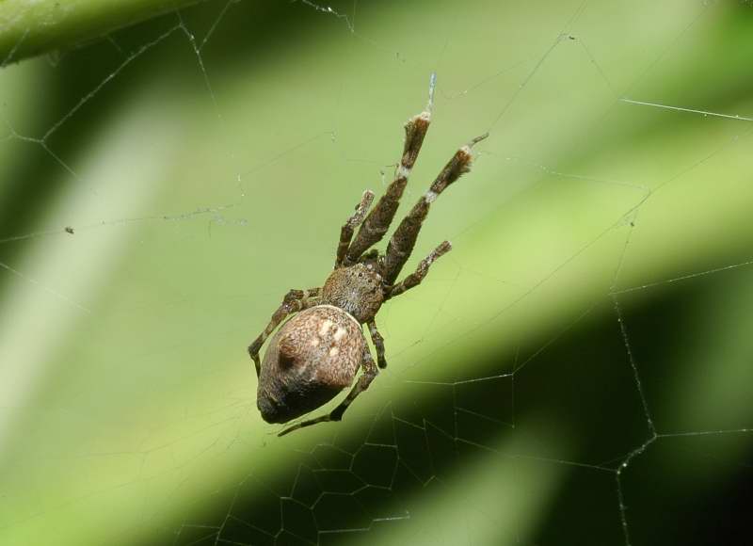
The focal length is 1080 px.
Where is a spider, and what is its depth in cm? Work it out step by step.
Location: (347, 300)
Edges: (274, 422), (486, 134)
Span in pixels = √((486 - 274)² + (422 - 134)²) = 358 px
True span ≈ 1.1 cm
Depth = focal length × true span / span in pixels = 1080 × 1.1 / 358 = 3.3 cm
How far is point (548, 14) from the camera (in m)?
0.038
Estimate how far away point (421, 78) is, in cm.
3.9
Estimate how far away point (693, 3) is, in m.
0.036
